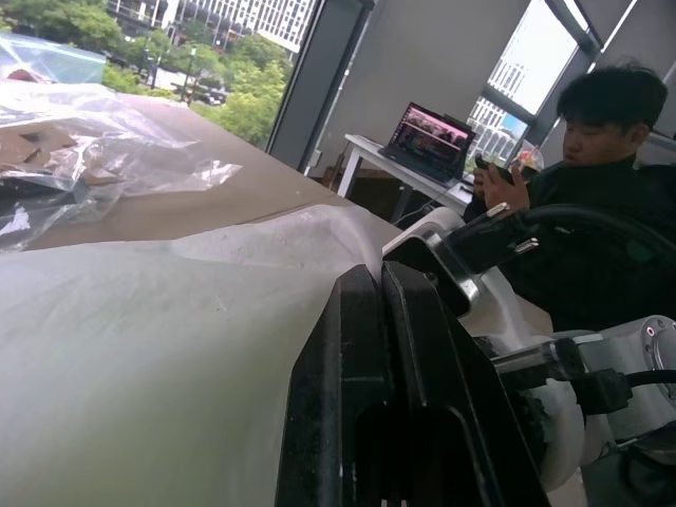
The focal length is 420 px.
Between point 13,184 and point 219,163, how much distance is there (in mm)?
235

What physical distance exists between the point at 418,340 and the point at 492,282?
103mm

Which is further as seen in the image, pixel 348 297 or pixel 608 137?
pixel 608 137

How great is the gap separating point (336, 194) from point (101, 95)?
35.8 centimetres

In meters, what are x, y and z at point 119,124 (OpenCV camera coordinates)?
(-0.231, -0.141, 0.436)

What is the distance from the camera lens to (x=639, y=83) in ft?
2.728

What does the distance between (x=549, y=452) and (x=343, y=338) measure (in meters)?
0.139

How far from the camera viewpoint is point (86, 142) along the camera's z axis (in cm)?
37.3

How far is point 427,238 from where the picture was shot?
0.479 feet

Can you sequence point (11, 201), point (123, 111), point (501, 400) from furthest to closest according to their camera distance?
point (123, 111)
point (11, 201)
point (501, 400)

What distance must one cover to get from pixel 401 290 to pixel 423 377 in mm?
20

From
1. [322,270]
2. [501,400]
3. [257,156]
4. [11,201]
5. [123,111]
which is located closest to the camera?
[501,400]

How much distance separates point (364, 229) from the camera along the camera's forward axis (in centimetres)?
12.6

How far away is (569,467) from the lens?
0.538ft

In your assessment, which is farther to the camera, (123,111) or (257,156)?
(257,156)

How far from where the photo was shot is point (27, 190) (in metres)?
0.314

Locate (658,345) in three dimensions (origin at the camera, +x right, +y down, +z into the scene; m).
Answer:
(0.171, 0.047, 0.223)

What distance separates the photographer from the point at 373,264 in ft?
0.334

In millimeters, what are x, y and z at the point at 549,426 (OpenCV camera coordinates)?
(81, 65, 161)

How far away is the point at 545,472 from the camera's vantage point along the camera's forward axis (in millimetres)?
162

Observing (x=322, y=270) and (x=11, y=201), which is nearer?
(x=322, y=270)

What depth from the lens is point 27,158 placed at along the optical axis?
320mm

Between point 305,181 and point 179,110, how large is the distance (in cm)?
26.7
